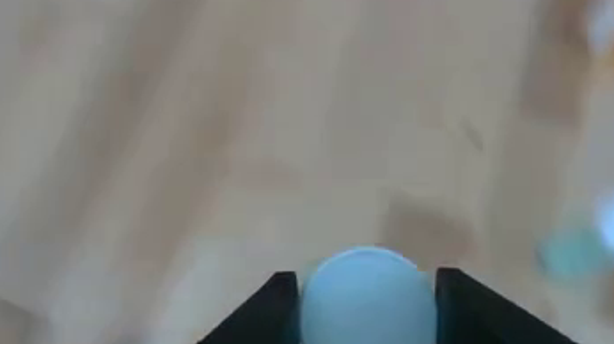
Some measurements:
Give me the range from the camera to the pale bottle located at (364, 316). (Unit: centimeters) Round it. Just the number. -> 10
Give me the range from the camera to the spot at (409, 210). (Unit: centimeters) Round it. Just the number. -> 29
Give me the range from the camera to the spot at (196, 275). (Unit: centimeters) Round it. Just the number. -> 27
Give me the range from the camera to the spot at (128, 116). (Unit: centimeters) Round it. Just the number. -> 30
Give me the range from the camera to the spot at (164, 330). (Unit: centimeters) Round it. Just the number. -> 26
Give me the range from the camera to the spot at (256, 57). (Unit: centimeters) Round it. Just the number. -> 31
